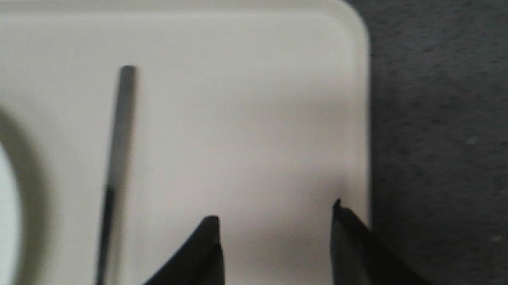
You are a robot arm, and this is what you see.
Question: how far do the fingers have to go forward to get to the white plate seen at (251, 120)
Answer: Still 0.120m.

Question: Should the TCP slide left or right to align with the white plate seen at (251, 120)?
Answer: Left, I think.

